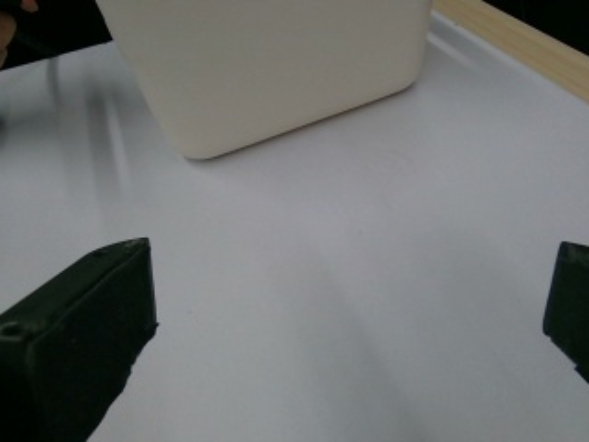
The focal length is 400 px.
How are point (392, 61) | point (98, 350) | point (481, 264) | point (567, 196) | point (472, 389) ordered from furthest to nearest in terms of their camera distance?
1. point (392, 61)
2. point (567, 196)
3. point (481, 264)
4. point (472, 389)
5. point (98, 350)

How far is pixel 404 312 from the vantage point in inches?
9.43

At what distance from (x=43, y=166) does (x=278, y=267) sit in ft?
0.830

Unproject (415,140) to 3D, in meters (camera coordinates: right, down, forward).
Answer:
(0.102, -0.068, 0.335)

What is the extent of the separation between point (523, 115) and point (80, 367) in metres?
0.378

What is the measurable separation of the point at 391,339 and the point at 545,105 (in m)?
0.263

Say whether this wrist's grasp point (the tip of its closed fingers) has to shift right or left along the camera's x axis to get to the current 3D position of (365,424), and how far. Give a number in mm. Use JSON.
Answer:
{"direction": "right", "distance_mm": 24}

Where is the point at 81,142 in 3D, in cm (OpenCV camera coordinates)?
(-20.3, -7.5, 38.8)

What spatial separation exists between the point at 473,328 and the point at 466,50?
0.314 m

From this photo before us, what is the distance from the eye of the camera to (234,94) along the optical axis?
0.996ft

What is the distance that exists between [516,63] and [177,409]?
42.0cm

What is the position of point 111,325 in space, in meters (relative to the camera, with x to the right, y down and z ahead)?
(-0.032, 0.018, 0.072)

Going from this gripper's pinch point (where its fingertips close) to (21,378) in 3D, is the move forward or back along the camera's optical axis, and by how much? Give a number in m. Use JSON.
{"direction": "back", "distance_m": 0.057}

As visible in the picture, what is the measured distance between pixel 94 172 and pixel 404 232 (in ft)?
0.886

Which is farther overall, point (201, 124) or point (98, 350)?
point (201, 124)

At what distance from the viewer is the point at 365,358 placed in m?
0.225

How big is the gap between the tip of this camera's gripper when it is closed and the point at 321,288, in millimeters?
150

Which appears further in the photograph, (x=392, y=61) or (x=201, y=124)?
(x=392, y=61)

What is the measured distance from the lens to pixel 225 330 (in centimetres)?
24.8

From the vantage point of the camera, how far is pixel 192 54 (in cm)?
26.9

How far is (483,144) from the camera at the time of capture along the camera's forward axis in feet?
1.058

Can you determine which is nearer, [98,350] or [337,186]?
[98,350]

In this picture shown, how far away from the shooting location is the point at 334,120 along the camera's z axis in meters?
0.364

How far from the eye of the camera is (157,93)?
0.287 m

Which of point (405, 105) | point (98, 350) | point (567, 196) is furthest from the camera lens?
point (405, 105)

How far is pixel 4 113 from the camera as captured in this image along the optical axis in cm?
43.3

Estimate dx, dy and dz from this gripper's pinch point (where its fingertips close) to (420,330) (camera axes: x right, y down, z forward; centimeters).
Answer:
(6.1, 5.8, 11.9)
